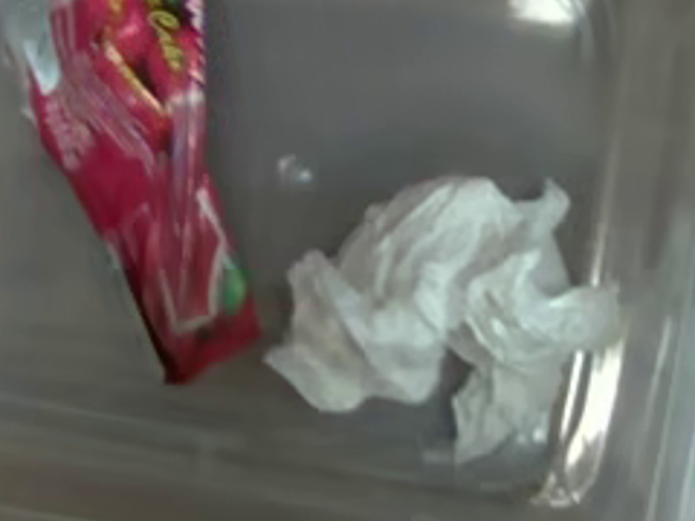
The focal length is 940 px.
Prompt: Give me the range from the camera to the surface at (7, 435). Report lengths in centimeters. A rough figure will do.
Response: Around 27cm

Prompt: distance camera the surface at (314, 140)
Report lengths in centimeters. A rough figure will do.
Response: Around 27cm

Prompt: Looking at this photo, what's the depth of the surface at (357, 117) (centimeters)? A rough figure will do.
Response: Around 27cm

Prompt: Say how far the surface at (134, 487) is from the surface at (357, 117). Report lengths in centimeters. A rough figure will do.
Response: Around 12cm

Prompt: How far does the surface at (291, 151) lie from the point of view of this shot (centimeters)? A rough figure will do.
Response: Around 27cm

Prompt: How far away does the surface at (24, 342) sit from the point where this was shot (centimeters)? A rough figure will do.
Response: Around 28cm

Prompt: How far does the camera sit from the surface at (134, 487) (centimeters)? A rough figure will do.
Response: Around 27cm

